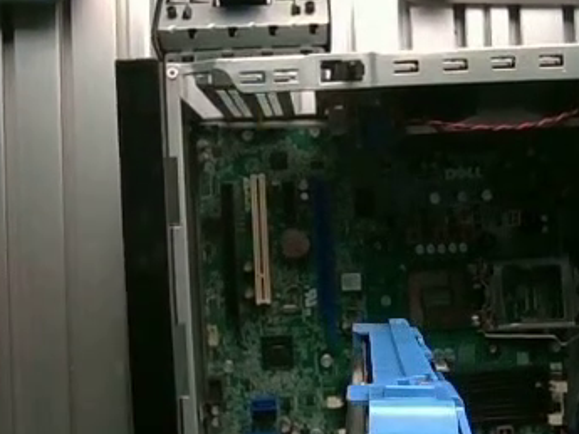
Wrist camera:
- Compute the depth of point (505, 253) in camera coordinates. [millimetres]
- 440 millimetres.
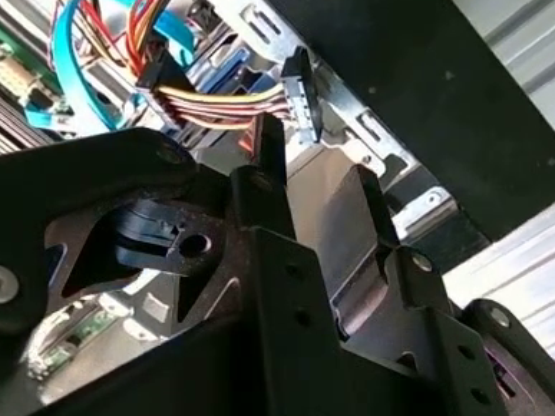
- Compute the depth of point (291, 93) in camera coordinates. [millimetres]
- 156 millimetres.
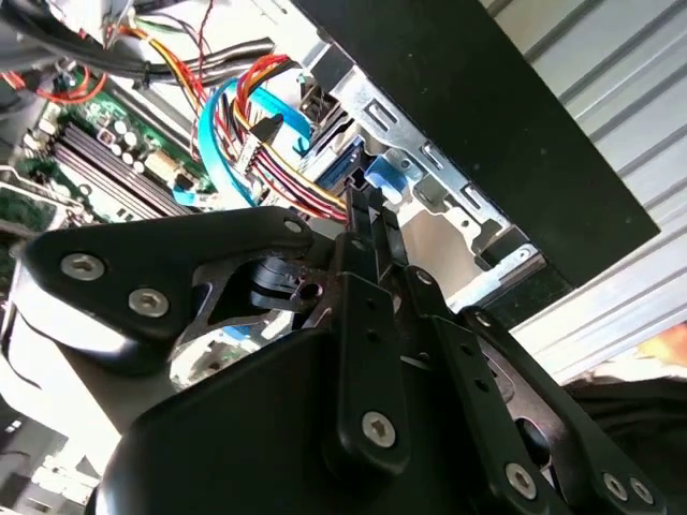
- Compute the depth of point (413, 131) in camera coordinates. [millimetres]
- 141 millimetres.
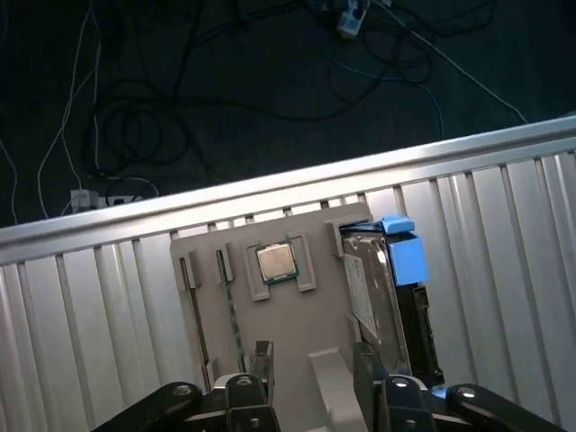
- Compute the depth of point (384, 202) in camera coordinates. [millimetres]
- 375 millimetres.
